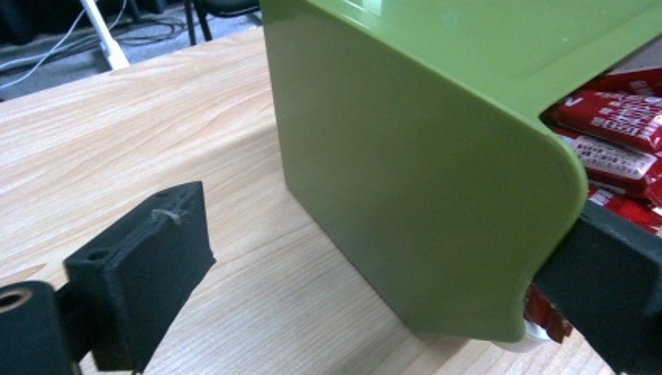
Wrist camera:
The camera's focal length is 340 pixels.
> what depth is the surface at (96, 117) at
1. 27.5 cm
2. 70.2 cm
3. 43.9 cm
4. 17.2 cm
1
> Camera-to-surface at (489, 17) range?
1. 24.7 cm
2. 11.3 cm
2
> Tell me the distance between the camera and the surface at (96, 99).
1. 57.1 cm
2. 111.8 cm
3. 29.2 cm
3
> Judge whether the surface at (422, 36) lies more than 4 cm away from the camera.
1. Yes
2. No
1
> Estimate the true distance between the surface at (191, 17) and the surface at (489, 17).
1. 205.1 cm
2. 111.4 cm
2
